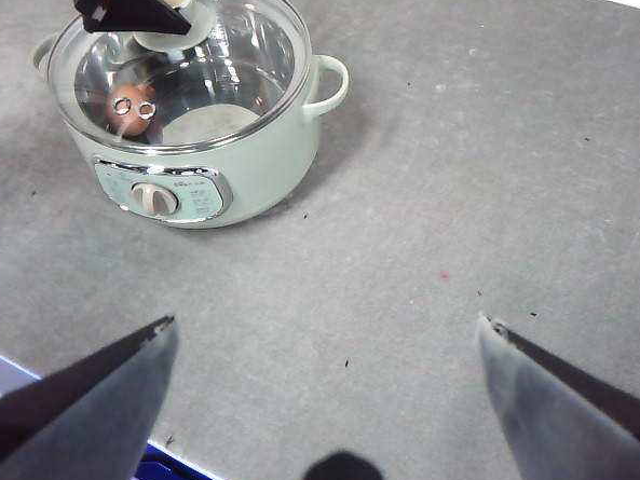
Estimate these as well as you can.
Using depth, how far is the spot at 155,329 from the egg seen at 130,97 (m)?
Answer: 0.446 m
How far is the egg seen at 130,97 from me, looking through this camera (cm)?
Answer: 50.1 cm
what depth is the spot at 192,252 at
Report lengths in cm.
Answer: 50.1 cm
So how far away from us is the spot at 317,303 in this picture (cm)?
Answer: 47.0 cm
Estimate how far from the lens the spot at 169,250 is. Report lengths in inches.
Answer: 19.8 in
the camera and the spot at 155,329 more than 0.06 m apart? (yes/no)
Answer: Yes
